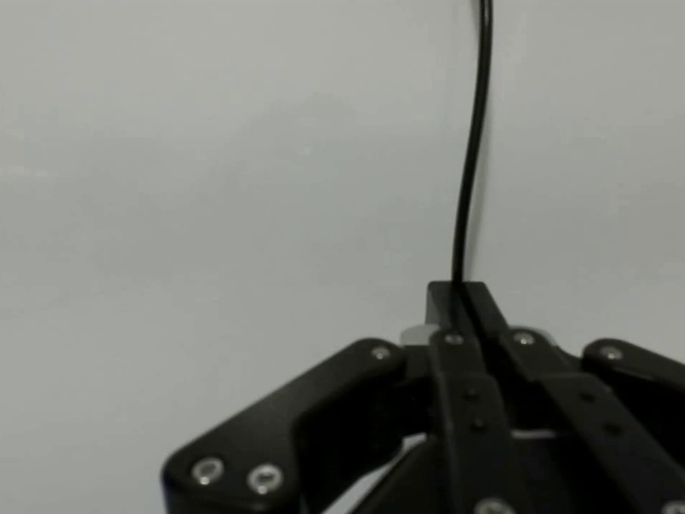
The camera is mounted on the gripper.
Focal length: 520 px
[request] What depth does the camera see the point at x=419, y=328 at? Answer in a sentence.
[reply] That's 0.167m.
[request] From where this photo was taken, how far away is the point at x=31, y=255? Tell me briefly.
[reply] Approximately 0.201m.
[request] What's the z-distance of the point at x=321, y=348 from the camera? Tell me briefly.
[reply] Approximately 0.206m.
[request] Estimate, in the real 3D scene, the distance from the point at x=523, y=243 to the point at x=321, y=348. Tell me briefly.
[reply] About 0.088m apart.
[request] What distance is the point at x=523, y=243 from the camera at? Tell me briefly.
[reply] Somewhere near 0.195m.
